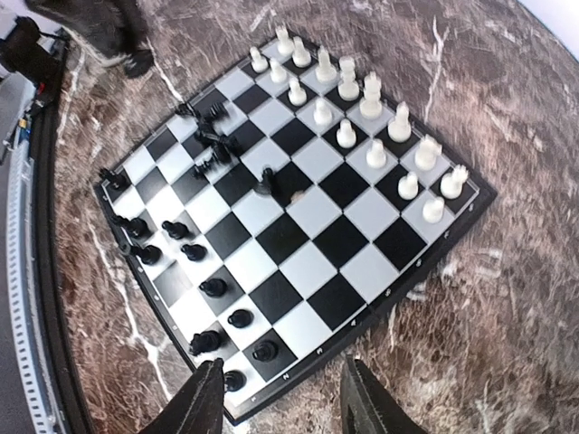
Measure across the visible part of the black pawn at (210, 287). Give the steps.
Physical size ≈ 2.1 cm
Edges: (199, 287), (226, 287)
Size in the image = 226 − 199 = 27 px
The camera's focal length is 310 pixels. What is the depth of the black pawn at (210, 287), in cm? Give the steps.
Distance = focal length × physical size / size in the image = 310 × 2.1 / 27 = 24.1 cm
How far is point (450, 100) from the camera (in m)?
0.259
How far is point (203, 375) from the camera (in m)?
0.081
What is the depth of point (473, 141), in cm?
24.3
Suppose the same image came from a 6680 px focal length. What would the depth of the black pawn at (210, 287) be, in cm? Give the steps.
Distance = focal length × physical size / size in the image = 6680 × 2.1 / 27 = 519.6 cm
